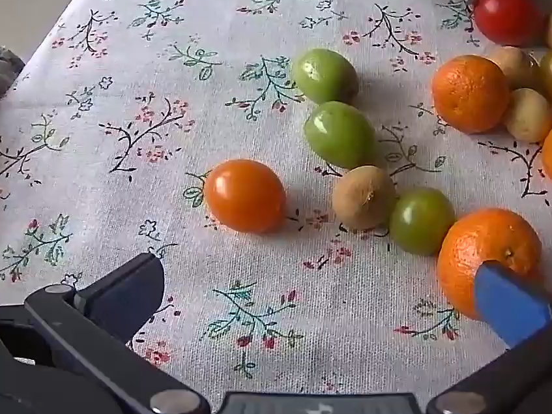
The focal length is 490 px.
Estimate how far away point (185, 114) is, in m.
0.251
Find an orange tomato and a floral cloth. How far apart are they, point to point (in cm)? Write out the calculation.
Orange tomato: pixel (244, 196), depth ~ 19.4 cm
Floral cloth: pixel (161, 75), depth ~ 26.6 cm
Offset in the image plane ~ 8.6 cm
Depth offset = 26.6 - 19.4 = 7.2 cm
Total distance = sqrt(offset in the image plane**2 + depth offset**2) = sqrt(8.6**2 + 7.2**2) = 11.2 cm
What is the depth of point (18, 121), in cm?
25.7
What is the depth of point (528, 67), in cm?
23.0
